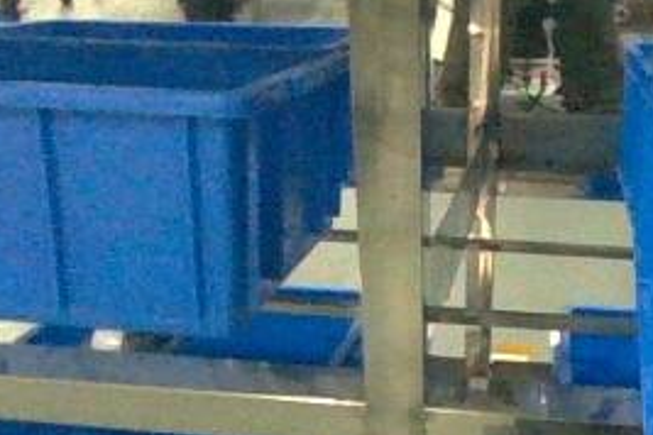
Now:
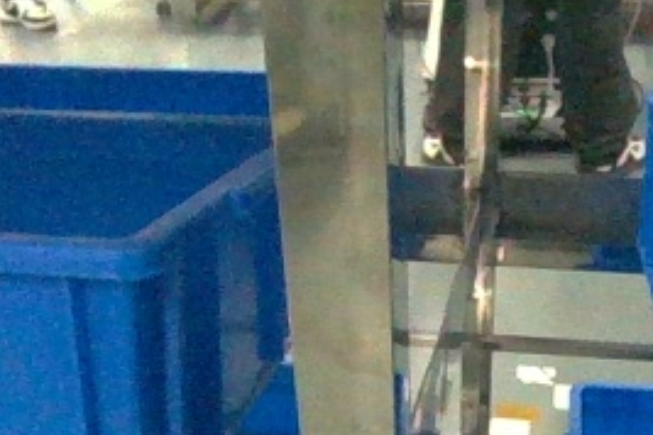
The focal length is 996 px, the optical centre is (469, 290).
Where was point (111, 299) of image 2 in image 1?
[215, 135]
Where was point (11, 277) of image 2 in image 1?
[143, 119]
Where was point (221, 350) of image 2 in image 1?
[283, 200]
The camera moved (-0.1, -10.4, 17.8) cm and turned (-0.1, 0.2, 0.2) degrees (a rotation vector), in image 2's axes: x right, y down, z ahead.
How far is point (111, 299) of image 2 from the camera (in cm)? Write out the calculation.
Match in image 1: (215, 135)
Lens distortion: small
With the camera's turn undone = (215, 135) rotated by (0.1, -0.2, -0.2) degrees = (211, 134)
Parallax in y = 134 − 299 = -165 px
Pixels from centre = 134 − 290 = -156 px
Depth = (focal length × move down − pixels from centre × move ahead) ÷ parallax = (996 × (-10.4) − (-156) × 17.8) ÷ (-165) = (-10358.4 − (-2776.8)) ÷ (-165) = -7581.6 ÷ (-165) = 45.9 cm
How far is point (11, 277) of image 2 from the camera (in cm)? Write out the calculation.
Match in image 1: (143, 119)
Lens distortion: small
With the camera's turn undone = (143, 119) rotated by (0.1, -0.2, -0.2) degrees = (138, 118)
Parallax in y = 118 − 277 = -159 px
Pixels from centre = 118 − 290 = -172 px
Depth = (focal length × move down − pixels from centre × move ahead) ÷ parallax = (996 × (-10.4) − (-172) × 17.8) ÷ (-159) = (-10358.4 − (-3061.6)) ÷ (-159) = -7296.8 ÷ (-159) = 45.9 cm
